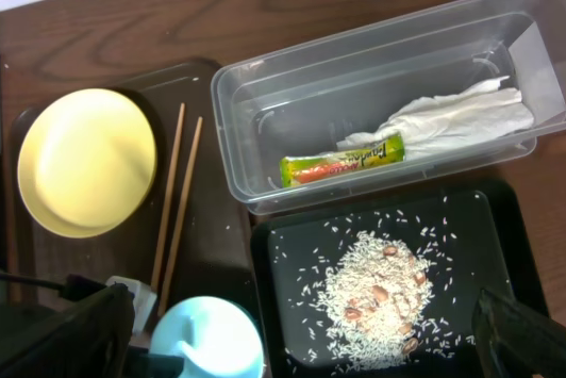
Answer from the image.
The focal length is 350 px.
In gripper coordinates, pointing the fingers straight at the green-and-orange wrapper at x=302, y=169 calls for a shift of 3 mm to the right and 63 mm down.
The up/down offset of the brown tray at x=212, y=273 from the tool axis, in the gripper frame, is 181 mm down.
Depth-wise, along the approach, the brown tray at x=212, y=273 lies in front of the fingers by 250 mm.
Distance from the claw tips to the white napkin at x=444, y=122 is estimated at 327 mm.
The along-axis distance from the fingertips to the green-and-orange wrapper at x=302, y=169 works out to 275 mm.
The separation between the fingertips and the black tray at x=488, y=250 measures 335 mm.
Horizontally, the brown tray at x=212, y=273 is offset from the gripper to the left.
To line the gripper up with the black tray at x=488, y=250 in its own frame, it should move 199 mm to the right and 137 mm down.
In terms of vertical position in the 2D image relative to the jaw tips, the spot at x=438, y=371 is further down.
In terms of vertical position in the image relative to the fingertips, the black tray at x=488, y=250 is further up.
